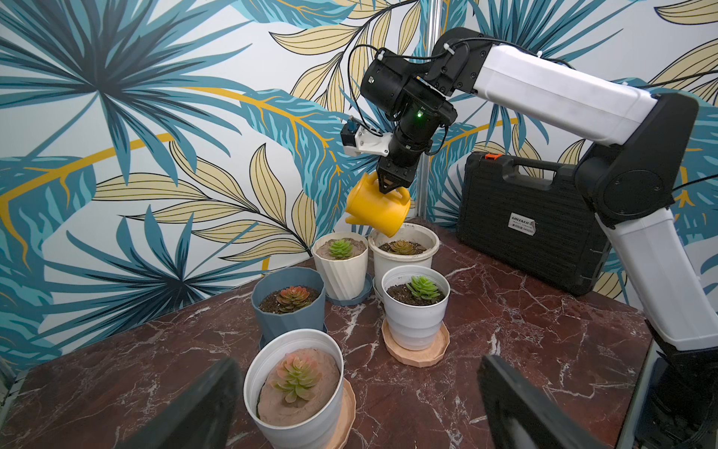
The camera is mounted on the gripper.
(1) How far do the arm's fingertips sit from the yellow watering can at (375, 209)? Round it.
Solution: Approx. 44 cm
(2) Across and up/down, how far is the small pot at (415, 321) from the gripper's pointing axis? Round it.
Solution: Right 10 cm, down 26 cm
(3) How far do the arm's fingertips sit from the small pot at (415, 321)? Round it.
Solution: Approx. 38 cm
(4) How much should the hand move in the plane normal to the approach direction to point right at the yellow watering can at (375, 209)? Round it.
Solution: Right 3 cm, down 13 cm
